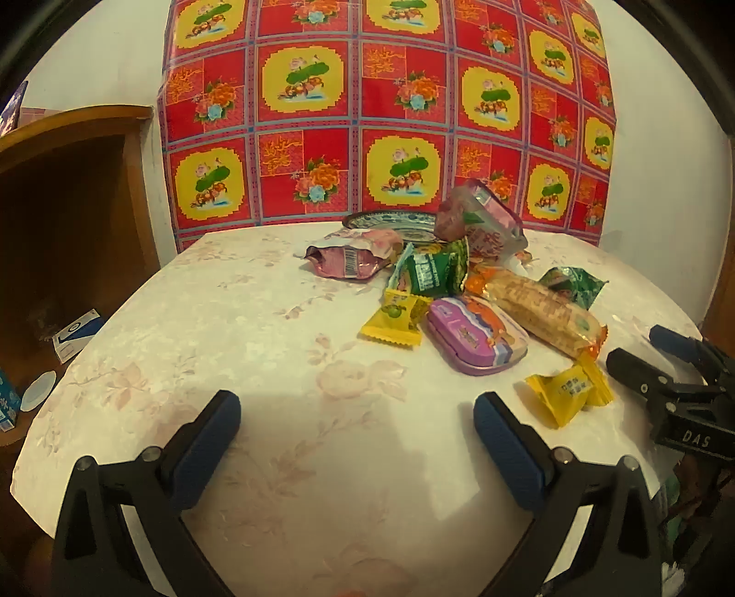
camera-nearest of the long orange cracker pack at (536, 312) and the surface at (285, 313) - the long orange cracker pack at (536, 312)
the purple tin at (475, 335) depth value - 13cm
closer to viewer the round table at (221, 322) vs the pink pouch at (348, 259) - the round table
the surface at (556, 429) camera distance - 10cm
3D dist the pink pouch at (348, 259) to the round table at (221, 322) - 11cm
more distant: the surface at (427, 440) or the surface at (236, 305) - the surface at (236, 305)
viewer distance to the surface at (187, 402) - 11cm
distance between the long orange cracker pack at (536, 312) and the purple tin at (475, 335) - 5cm
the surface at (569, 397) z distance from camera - 9cm
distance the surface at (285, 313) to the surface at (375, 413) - 10cm
